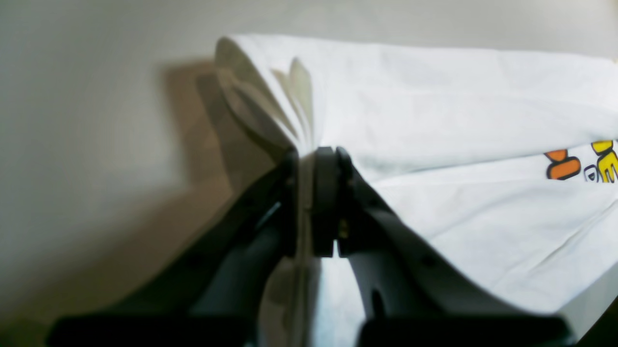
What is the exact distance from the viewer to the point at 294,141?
11.8 centimetres

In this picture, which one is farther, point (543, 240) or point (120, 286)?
point (543, 240)

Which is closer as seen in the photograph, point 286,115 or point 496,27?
point 286,115

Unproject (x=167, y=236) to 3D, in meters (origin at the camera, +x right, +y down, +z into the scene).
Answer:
(-0.069, 0.029, 0.123)

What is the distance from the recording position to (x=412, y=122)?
0.543 feet

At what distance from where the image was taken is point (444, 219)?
0.514 ft

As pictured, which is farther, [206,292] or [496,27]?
[496,27]

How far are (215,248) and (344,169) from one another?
5.7 cm

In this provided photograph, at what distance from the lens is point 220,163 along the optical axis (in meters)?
0.137

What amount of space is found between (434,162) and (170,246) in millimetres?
155

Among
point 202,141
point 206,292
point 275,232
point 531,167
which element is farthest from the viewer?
point 531,167

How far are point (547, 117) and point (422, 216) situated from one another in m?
0.145

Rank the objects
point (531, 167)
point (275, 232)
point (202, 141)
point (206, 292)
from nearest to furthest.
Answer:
point (206, 292), point (275, 232), point (202, 141), point (531, 167)

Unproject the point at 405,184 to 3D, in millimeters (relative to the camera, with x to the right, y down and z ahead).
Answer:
(55, 5, 157)

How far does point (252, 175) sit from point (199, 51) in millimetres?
74

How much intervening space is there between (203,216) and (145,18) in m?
0.107

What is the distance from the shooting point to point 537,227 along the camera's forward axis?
0.180 m

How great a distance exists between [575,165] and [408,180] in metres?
0.151

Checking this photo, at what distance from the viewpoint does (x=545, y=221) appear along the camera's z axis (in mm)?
183

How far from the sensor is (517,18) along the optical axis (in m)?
0.247

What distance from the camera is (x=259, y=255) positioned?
0.266 ft

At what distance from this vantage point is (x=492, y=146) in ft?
0.590

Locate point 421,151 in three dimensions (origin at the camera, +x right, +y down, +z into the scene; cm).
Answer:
(6.6, -1.6, 16.1)
